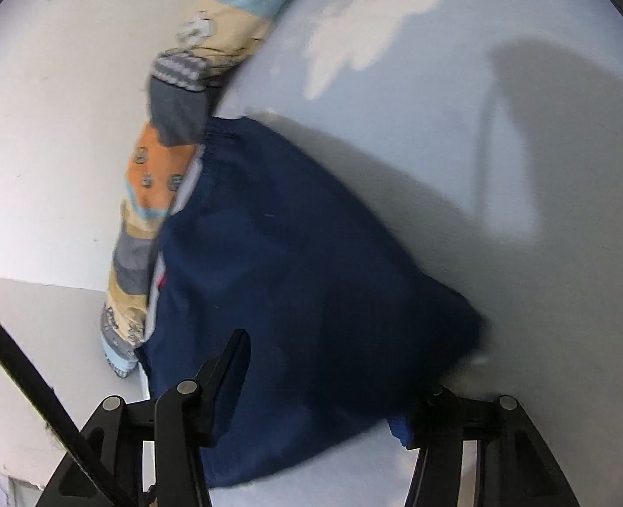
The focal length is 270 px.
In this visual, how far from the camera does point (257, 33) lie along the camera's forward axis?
329 mm

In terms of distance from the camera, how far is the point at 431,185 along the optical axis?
4.25 inches

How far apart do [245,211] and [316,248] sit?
82 millimetres

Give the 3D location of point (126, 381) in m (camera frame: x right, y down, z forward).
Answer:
(-0.865, 0.586, 0.944)

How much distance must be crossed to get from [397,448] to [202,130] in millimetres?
536

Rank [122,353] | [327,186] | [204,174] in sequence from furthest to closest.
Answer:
[122,353], [204,174], [327,186]

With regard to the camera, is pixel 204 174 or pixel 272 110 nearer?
pixel 272 110

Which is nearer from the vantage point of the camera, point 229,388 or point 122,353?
point 229,388

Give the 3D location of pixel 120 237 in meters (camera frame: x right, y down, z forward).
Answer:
(-0.484, -0.045, 0.567)

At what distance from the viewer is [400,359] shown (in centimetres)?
9.4

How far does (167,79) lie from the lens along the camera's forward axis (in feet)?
1.116

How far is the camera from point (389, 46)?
13.4 cm

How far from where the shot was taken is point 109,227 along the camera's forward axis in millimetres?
994

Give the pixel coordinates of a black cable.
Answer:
(27, 379)

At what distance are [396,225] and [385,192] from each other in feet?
0.060

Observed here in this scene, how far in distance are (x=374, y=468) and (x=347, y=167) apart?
0.525ft

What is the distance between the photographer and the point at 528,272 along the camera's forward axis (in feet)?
0.237

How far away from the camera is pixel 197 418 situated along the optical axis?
0.208ft
